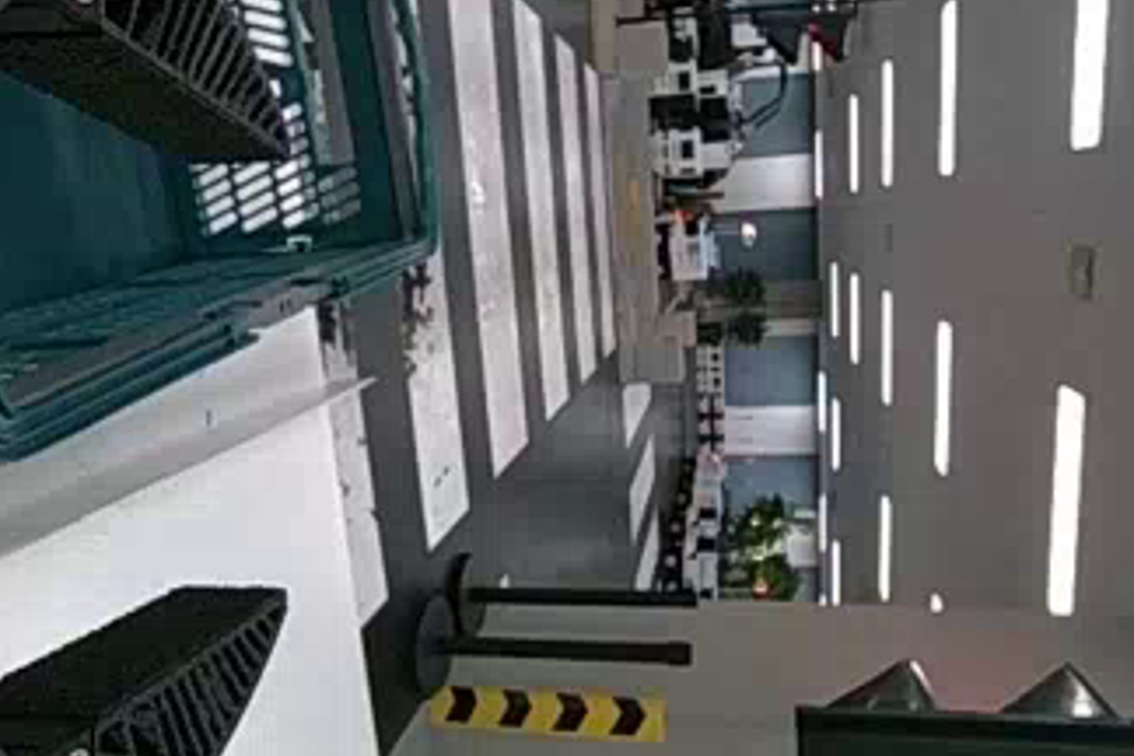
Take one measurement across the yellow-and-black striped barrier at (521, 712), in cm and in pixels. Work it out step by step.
True span ≈ 78.1 cm
Edges: (431, 707), (665, 721)
Span in pixels = sqrt((665 - 431)^2 + (721 - 707)^2) = 234 px
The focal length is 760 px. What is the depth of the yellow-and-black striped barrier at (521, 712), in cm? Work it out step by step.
Depth = focal length * true span / span in pixels = 760 * 78.1 / 234 = 253.7 cm
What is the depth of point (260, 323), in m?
0.28
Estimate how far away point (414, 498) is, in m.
2.51
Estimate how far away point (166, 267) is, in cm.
44.2
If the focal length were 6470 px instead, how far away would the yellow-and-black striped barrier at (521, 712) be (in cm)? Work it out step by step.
Depth = focal length * true span / span in pixels = 6470 * 78.1 / 234 = 2159.4 cm
